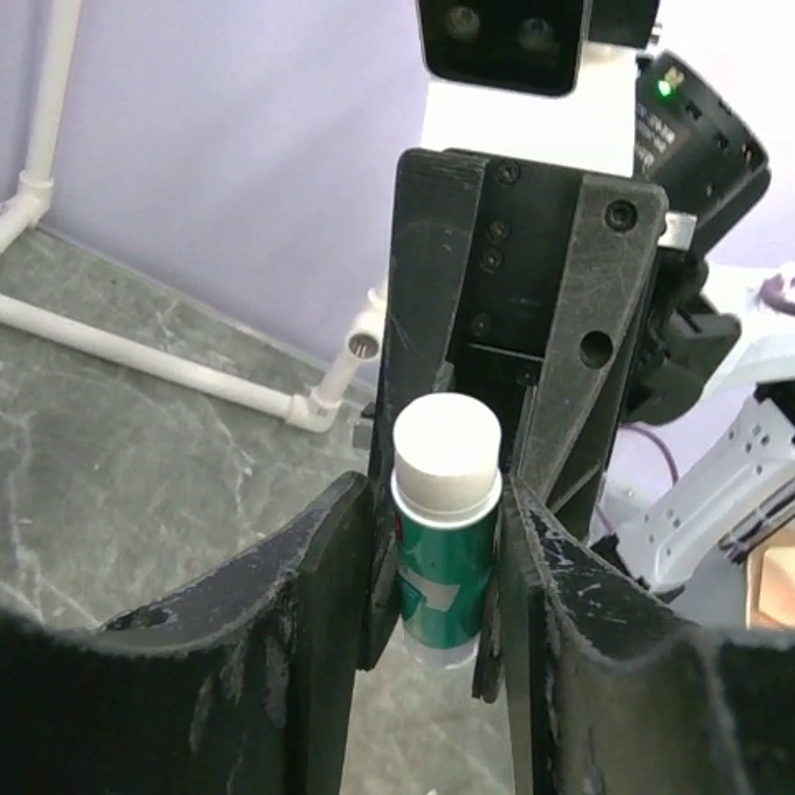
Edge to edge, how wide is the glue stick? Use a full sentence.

The glue stick is approximately 17mm in width.

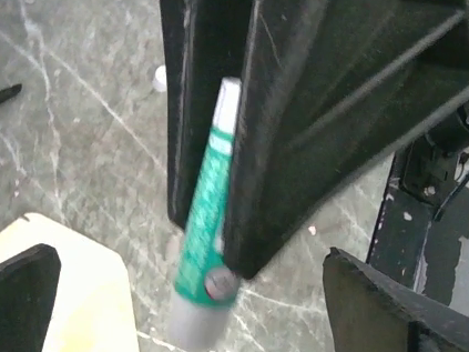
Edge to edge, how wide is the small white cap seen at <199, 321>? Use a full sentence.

The small white cap seen at <199, 321> is approximately 16mm in width.

